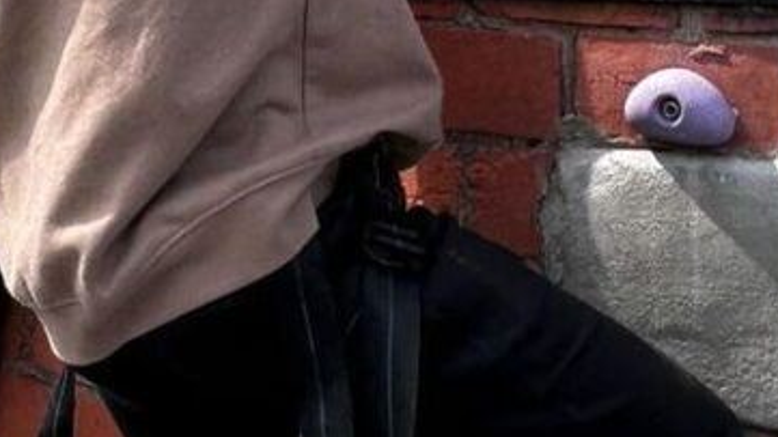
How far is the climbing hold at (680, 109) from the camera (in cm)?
218.0
